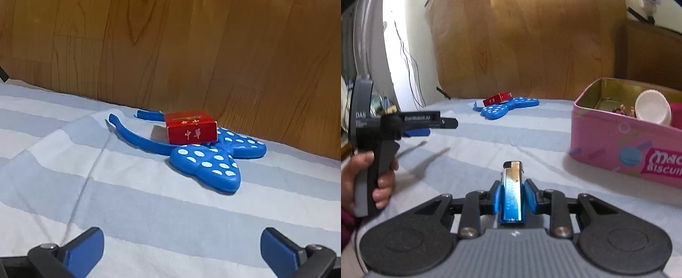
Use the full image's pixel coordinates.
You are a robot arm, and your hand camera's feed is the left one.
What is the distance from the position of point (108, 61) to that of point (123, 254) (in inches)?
13.02

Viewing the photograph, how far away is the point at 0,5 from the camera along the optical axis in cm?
39.8

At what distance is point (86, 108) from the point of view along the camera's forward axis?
40.8cm

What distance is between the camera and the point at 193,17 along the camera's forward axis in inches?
15.31

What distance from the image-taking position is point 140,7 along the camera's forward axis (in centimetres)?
38.9

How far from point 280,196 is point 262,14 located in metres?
0.266

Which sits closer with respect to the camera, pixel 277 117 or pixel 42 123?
pixel 42 123

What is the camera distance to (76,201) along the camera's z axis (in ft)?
0.683

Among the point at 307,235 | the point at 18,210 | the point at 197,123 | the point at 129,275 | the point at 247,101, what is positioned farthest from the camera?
the point at 247,101

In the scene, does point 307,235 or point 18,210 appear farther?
point 307,235

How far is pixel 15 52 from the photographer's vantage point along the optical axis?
434 mm

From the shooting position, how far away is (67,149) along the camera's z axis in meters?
0.277

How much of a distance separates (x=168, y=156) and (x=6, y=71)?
1.205ft

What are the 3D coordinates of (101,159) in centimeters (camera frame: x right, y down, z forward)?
(-6.8, 1.9, 27.4)

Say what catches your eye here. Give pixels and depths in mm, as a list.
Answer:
- wooden headboard (207, 15): 386 mm
- blue white-dotted bow hairband (210, 164): 276 mm
- red cigarette pack (190, 133): 310 mm

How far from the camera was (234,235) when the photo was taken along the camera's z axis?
0.670 ft

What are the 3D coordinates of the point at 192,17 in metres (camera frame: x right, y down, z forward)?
(0.030, -0.178, 0.389)

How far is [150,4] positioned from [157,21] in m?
0.029
